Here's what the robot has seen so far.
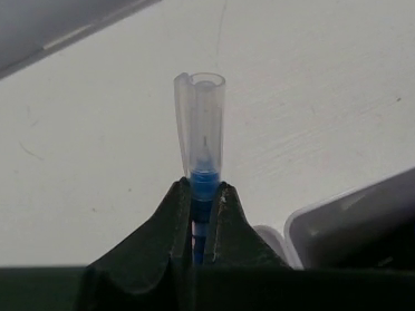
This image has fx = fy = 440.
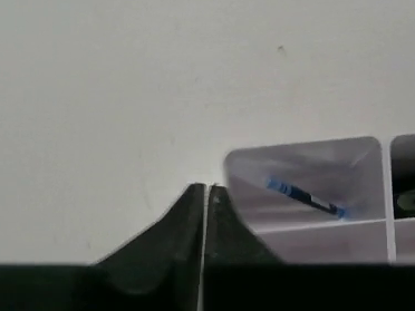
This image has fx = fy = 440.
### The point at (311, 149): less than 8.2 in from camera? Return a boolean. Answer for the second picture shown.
False

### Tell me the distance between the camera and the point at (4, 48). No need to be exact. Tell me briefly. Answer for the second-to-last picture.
Looks like 20 in.

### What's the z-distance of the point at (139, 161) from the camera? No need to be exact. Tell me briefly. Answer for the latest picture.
16 in, roughly.

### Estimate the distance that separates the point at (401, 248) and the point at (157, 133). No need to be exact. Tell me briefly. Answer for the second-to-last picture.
It comes to 9 in.

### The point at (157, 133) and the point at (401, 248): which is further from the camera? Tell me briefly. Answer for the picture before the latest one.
The point at (157, 133), it's more distant.

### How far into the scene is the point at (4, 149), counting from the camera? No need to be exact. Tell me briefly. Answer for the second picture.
17 in, roughly.

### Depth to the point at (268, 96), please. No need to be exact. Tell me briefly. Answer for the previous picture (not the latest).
That's 15 in.

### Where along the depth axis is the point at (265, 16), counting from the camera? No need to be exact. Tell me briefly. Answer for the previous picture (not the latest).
16 in, roughly.

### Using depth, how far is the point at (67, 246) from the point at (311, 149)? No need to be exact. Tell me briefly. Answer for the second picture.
Straight line: 9 in.

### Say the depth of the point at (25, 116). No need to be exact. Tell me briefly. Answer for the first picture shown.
Looks like 18 in.

